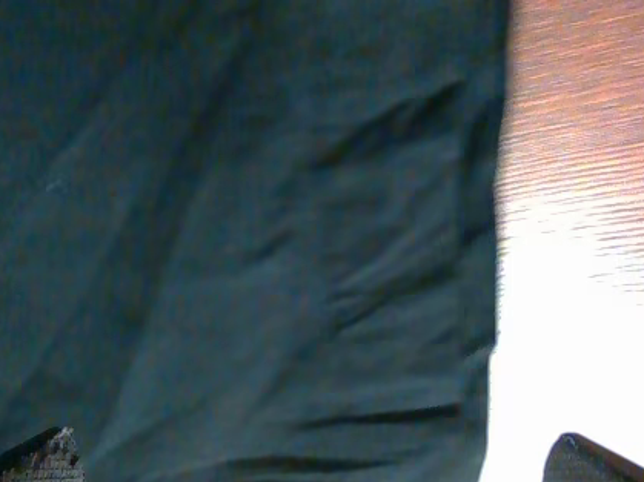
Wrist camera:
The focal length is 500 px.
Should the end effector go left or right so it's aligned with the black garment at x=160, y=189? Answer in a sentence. The lateral correction needed for the black garment at x=160, y=189 is to the left.
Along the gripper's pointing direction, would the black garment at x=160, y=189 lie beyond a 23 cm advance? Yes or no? no
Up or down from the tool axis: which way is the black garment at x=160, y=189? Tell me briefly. Move the gripper up.
